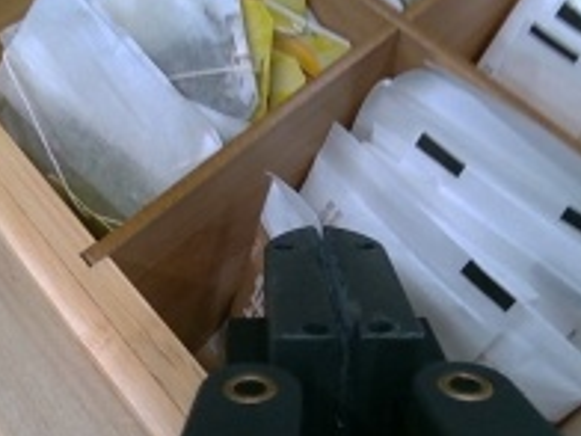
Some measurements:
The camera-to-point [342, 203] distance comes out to 123 millimeters.
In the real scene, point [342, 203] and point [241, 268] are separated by 29 millimeters, point to point.
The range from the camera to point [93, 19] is 121 millimeters.
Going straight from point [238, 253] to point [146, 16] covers 53 millimeters.
